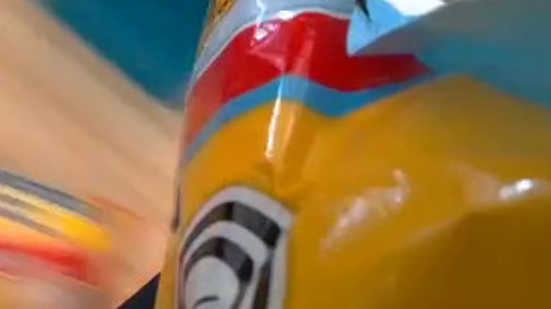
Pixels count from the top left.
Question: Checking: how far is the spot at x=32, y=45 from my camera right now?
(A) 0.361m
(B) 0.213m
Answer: (A)

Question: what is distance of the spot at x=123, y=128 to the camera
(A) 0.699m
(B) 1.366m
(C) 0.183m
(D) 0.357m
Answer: (D)

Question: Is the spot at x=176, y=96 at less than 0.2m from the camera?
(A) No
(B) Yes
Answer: (A)

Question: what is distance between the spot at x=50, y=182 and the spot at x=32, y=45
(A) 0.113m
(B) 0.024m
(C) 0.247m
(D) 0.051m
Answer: (A)

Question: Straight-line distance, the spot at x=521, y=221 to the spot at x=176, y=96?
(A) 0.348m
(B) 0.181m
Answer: (A)

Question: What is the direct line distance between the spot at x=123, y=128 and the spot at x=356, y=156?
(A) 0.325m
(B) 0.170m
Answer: (A)

